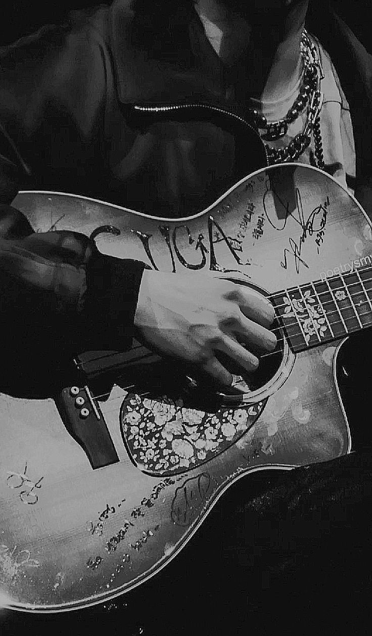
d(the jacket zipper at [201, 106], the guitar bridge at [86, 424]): 16.5 inches.
